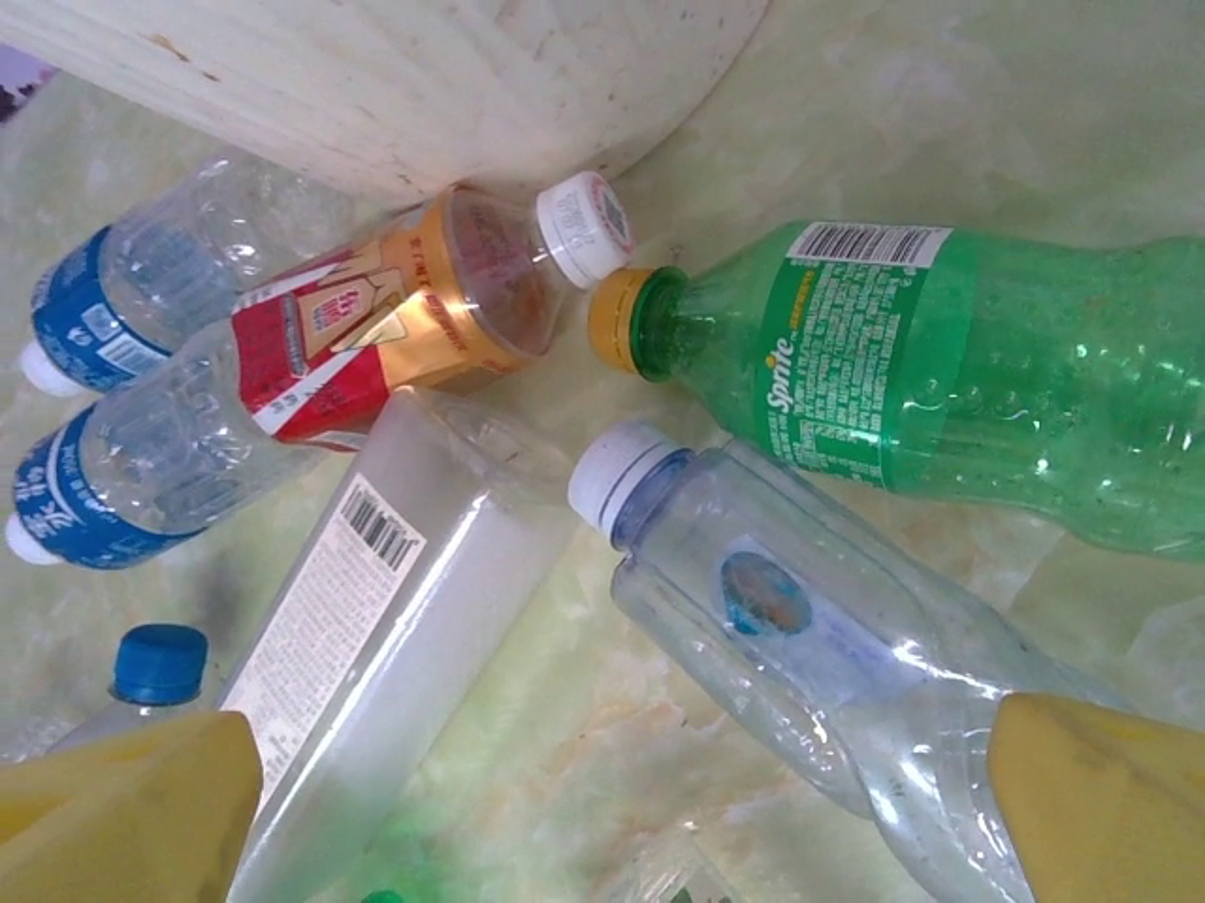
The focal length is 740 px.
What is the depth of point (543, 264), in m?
0.211
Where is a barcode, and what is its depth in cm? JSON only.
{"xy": [859, 243], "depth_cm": 15.6}
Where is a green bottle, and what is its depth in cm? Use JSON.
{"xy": [961, 365], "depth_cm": 13.9}
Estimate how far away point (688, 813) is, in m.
0.214
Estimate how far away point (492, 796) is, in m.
0.244
